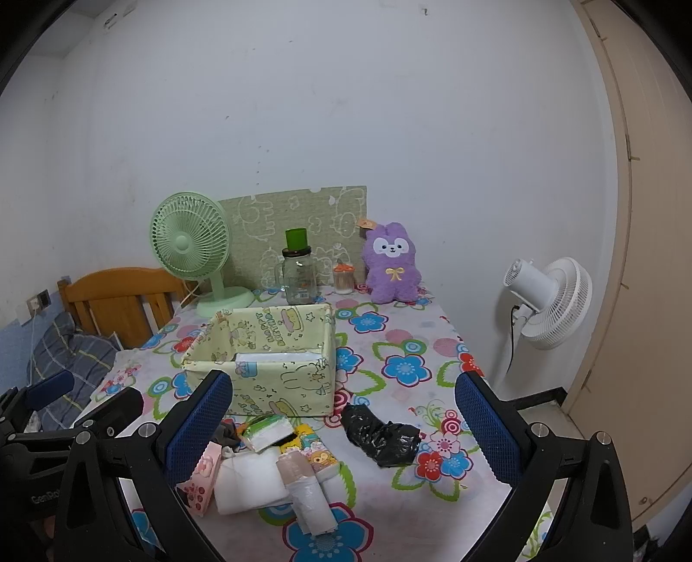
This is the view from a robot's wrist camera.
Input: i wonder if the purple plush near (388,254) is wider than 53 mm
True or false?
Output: true
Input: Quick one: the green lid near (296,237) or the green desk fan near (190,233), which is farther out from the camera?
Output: Looks like the green lid.
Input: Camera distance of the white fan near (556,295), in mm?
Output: Depth: 569 mm.
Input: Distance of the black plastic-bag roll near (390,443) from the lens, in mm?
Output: It's 248 mm away.
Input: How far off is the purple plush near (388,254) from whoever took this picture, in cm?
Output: I'd estimate 64.6 cm.
